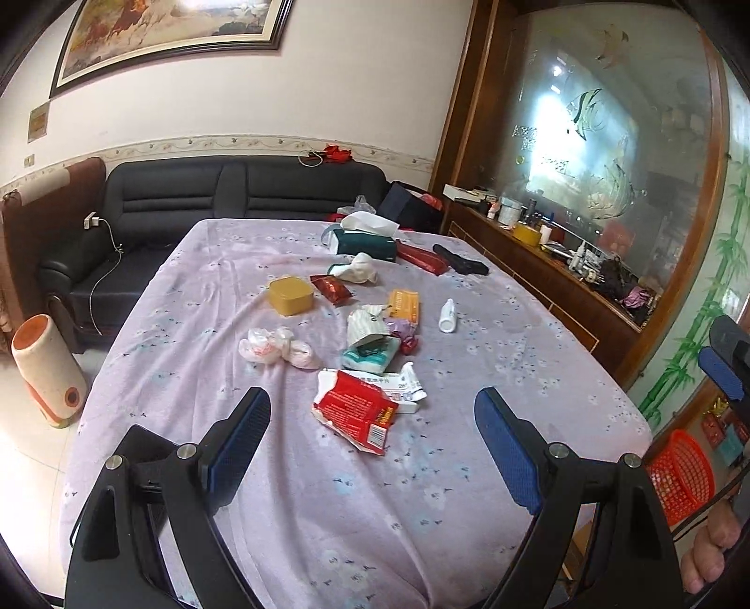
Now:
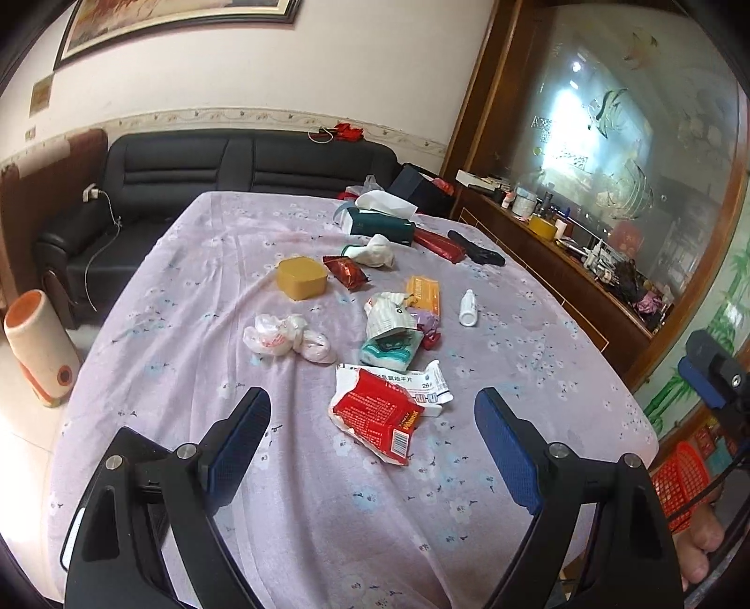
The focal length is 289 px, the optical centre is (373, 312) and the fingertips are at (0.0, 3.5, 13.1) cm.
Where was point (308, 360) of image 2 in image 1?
[295, 367]
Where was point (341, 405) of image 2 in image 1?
[322, 403]
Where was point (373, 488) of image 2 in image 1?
[351, 474]
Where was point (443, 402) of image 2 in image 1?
[417, 399]
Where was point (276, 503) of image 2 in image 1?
[264, 485]
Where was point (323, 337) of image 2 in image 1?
[307, 346]
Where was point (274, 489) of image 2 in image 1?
[262, 473]
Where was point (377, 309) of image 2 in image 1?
[354, 319]
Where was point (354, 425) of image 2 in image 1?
[334, 420]
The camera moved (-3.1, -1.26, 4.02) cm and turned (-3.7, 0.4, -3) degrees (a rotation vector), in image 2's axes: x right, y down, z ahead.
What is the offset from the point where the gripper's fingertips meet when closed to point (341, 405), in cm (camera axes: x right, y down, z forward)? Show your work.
Same point in image 1: (322, 403)
Lens distortion: small
Without the rotation = (322, 403) rotated by (3.7, -0.4, 3) degrees = (317, 380)
Shift in y = 380 - 405 = -25 px
Pixels from centre = 380 - 312 = 68 px
Depth = (focal length * move down - pixels from centre * move ahead) / shift = (289 * (-1.26) - 68 * 4.02) / (-25) = (-364.14 - 273.36) / (-25) = -637.5 / (-25) = 25.5 cm
Right of the camera: about -3.0 cm
Down from the camera: about 8.6 cm
From the fingertips = (right, down, depth) - fingertips = (-3.0, 8.6, 25.5) - (0.0, 3.5, 13.1) = (-3.0, 5.1, 12.4) cm
Between the fingers? no
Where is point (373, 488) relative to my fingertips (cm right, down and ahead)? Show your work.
Same point in image 1: (351, 474)
Lens distortion: too large to triangulate
Depth by eye: about 21.0 cm
Right of the camera: about 0.1 cm
Down from the camera: about 14.9 cm
From the fingertips = (right, down, depth) - fingertips = (0.1, 14.9, 21.0) - (0.0, 3.5, 13.1) = (0.1, 11.4, 7.9) cm
Between the fingers? no
